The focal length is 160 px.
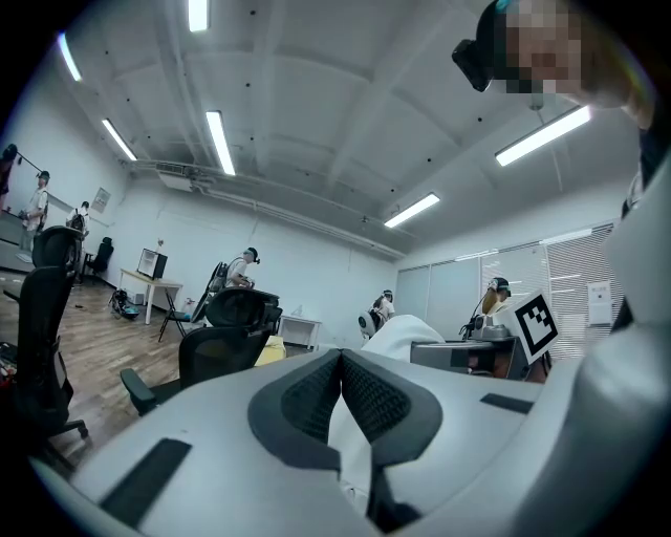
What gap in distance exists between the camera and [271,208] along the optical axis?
3.123 metres

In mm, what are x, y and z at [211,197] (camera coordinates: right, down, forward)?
(-3194, -1829, 3205)

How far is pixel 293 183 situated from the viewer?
3.711m

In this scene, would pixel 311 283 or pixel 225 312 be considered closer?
pixel 225 312

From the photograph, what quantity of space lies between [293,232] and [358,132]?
102.77 inches

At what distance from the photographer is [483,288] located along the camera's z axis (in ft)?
7.089

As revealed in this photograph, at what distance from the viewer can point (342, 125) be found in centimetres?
210.3

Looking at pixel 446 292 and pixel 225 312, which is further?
pixel 446 292

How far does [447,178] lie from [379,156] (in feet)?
4.616

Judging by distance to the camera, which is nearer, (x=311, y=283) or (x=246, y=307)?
(x=246, y=307)

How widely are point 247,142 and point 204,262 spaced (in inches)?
108.79

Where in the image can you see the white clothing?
[403,330]

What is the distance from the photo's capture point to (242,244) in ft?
11.066

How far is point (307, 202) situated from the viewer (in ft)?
12.848

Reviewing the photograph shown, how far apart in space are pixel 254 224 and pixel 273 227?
46.6 cm

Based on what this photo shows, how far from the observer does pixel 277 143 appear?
2561 millimetres

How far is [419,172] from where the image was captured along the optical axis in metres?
2.664

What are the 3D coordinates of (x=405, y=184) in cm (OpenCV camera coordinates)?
(148.6, -186.6, 305.8)
